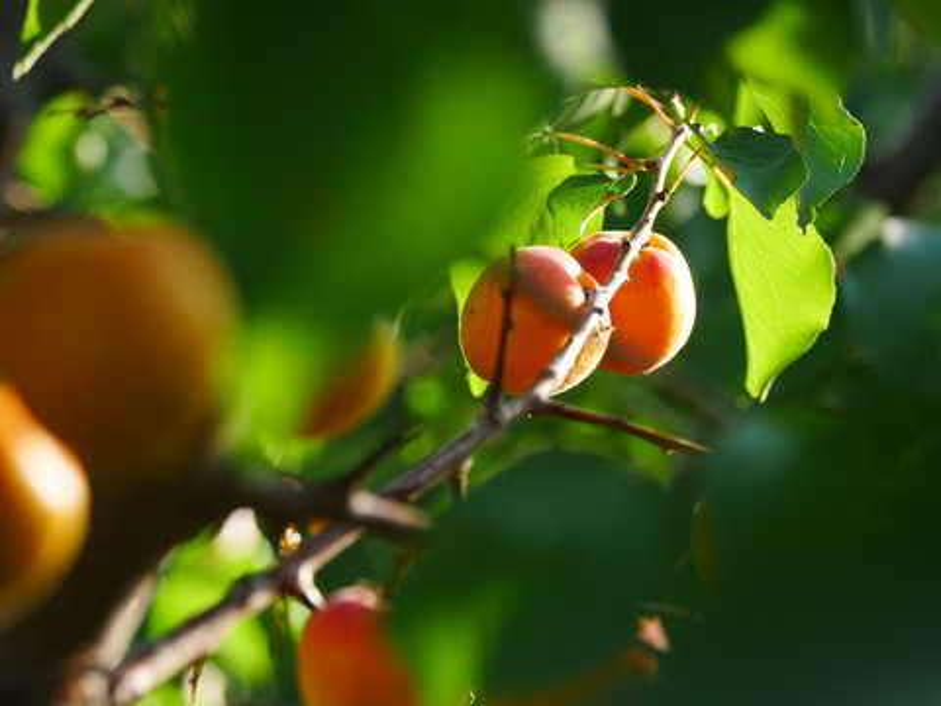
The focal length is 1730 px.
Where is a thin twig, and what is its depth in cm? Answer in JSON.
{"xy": [618, 426], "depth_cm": 49.0}
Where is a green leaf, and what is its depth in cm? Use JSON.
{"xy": [777, 289], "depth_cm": 59.5}
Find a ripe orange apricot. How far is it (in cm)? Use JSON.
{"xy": [530, 318], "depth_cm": 52.0}
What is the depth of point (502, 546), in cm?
37.2
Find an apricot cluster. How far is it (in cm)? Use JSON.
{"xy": [565, 304], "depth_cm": 51.4}
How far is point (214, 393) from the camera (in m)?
0.347
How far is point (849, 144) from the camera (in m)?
0.572
